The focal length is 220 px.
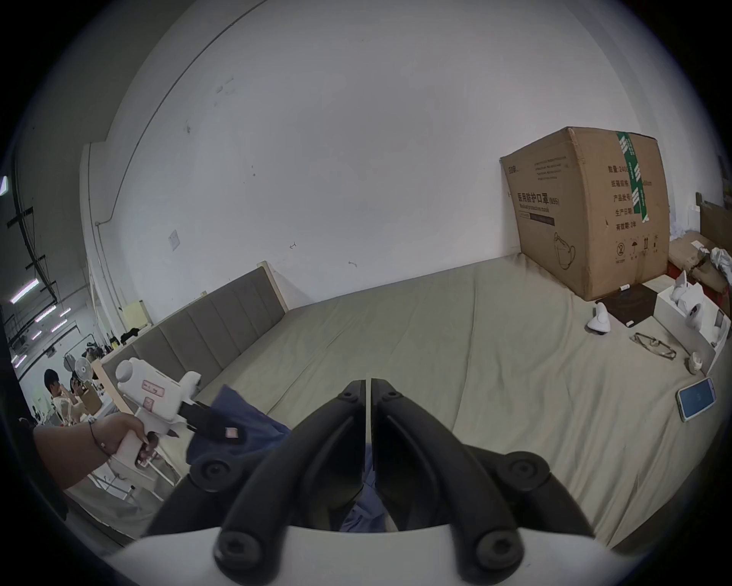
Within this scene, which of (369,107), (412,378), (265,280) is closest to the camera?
(412,378)

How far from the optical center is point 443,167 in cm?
90.3

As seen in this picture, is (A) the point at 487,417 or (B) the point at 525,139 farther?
(B) the point at 525,139

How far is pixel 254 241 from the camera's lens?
1330 mm

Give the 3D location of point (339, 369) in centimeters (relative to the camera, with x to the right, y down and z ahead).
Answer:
(-7.9, 22.6, 61.4)

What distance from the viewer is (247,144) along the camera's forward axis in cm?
106.0

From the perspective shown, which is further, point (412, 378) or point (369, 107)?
point (369, 107)

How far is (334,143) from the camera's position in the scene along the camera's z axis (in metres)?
0.971

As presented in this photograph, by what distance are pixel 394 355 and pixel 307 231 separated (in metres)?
0.929

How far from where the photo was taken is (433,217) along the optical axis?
1.017 metres

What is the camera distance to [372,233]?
44.48 inches

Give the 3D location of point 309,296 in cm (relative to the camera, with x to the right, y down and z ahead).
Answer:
(-37.0, 2.0, 138.8)

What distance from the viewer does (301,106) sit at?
2.966 feet

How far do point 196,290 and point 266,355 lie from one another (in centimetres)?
150.1

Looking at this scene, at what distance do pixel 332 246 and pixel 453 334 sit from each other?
0.869 metres

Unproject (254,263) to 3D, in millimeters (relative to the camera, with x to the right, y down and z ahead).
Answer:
(-787, -211, 1400)

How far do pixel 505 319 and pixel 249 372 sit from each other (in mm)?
937

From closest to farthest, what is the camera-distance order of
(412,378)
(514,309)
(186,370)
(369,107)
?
(412,378) → (514,309) → (186,370) → (369,107)

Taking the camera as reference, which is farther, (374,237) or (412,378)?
(374,237)

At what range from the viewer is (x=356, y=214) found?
43.62 inches

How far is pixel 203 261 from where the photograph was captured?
1.543m

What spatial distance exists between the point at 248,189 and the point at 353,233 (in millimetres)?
791

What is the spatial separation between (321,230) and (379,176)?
1.459 ft
